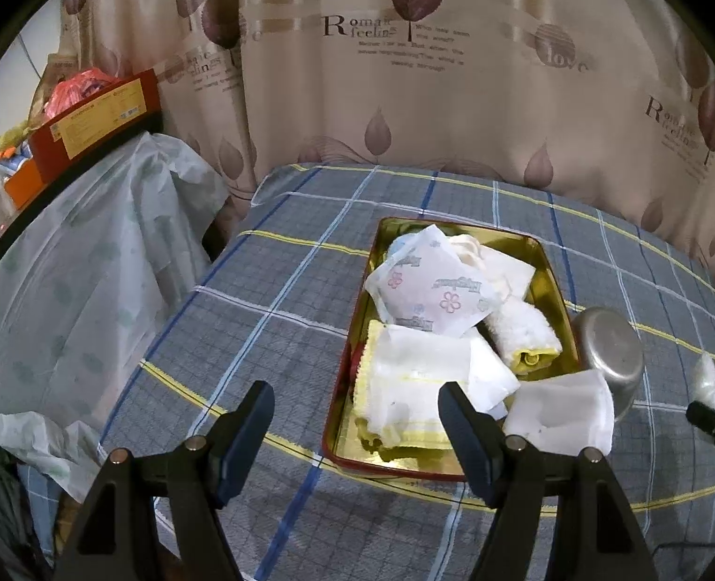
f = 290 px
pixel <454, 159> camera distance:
0.445 m
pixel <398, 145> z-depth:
0.462 m
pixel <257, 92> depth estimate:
0.372 m
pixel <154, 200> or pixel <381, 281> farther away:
pixel <154, 200>
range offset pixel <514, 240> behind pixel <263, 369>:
0.041 m
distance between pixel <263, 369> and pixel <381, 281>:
0.127 m
